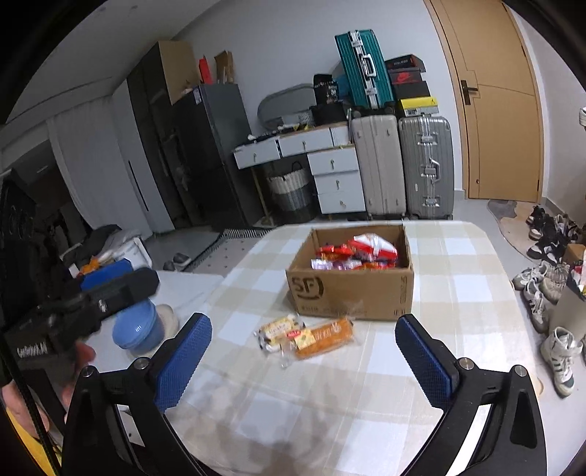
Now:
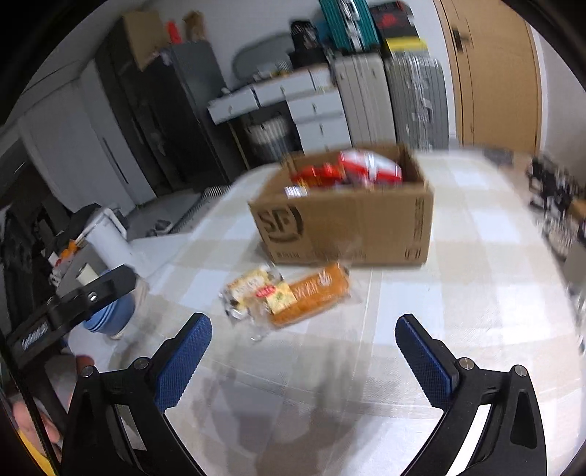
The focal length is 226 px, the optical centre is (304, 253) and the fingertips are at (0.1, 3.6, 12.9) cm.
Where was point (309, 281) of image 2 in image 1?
[325, 328]
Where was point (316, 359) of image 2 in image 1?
[326, 382]
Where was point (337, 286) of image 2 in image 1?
[344, 333]
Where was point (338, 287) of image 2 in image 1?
[345, 334]
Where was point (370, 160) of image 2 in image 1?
[375, 241]
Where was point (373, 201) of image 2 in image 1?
[372, 277]
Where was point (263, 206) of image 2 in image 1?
[296, 274]
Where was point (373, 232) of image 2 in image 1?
[372, 297]
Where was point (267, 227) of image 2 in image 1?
[297, 288]
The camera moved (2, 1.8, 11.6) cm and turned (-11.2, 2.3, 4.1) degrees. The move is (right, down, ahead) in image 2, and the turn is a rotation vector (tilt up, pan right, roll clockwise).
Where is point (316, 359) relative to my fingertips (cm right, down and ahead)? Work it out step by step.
In image 1: (326, 382)
Lens distortion: too large to triangulate
Estimated depth ≈ 22.2 cm
Right of the camera ≈ 1.3 cm
Down from the camera ≈ 11.4 cm
From the fingertips = (right, down, depth) − fingertips = (1.3, 11.4, 22.2) − (0.1, 3.6, 12.9) = (1.2, 7.8, 9.3) cm
If I closed now, would that point be between the fingertips? no
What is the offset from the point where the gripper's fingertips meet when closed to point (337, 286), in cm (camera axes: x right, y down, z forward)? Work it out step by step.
In image 1: (344, 333)
Lens distortion: small
Without the rotation = (344, 333) rotated by (11.2, -2.3, -4.1) degrees = (337, 283)
Shift in y = 283 − 286 = -3 px, too small to triangulate
Estimated depth ≈ 25.6 cm
Right of the camera = (x − centre x) × depth ÷ focal length = (337 − 304) × 25.6 ÷ 226 = 3.7 cm
Down from the camera = (y − centre y) × depth ÷ focal length = (286 − 253) × 25.6 ÷ 226 = 3.7 cm
From the fingertips = (right, down, depth) − fingertips = (3.7, 3.7, 25.6) − (0.1, 3.6, 12.9) = (3.6, 0.1, 12.7) cm
If I closed now, would that point be between the fingertips? no
